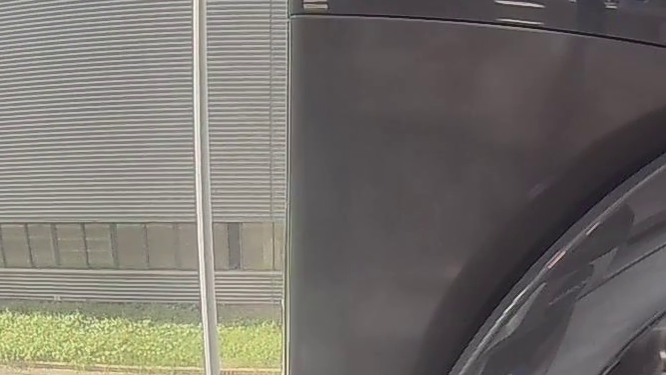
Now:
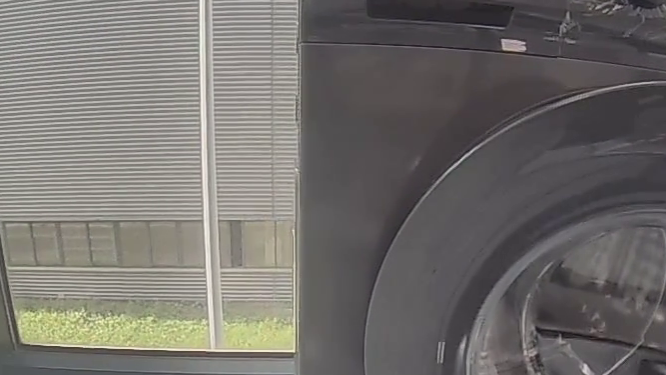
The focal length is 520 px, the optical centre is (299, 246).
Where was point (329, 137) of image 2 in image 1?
[342, 187]
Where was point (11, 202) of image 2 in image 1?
out of view
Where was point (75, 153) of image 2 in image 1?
[31, 169]
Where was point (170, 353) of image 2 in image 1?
out of view
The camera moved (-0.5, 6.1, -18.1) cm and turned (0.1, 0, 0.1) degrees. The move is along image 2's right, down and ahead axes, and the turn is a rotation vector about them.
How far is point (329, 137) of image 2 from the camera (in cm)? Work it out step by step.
In image 1: (342, 187)
Lens distortion: small
Without the rotation = (342, 187) rotated by (-0.1, 0, -0.1) degrees = (342, 188)
Disparity in y = 188 - 137 = 51 px
Pixels from centre = 188 - 246 = -58 px
Depth = (focal length × move down - pixels from centre × move ahead) / disparity = (520 × 6.1 - (-58) × (-18.1)) / 51 = (3172 - 1049.8) / 51 = 2122.2 / 51 = 41.6 cm
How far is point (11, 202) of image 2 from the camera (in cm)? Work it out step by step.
In image 1: out of view, so can't triangulate
Depth ≈ 109.4 cm
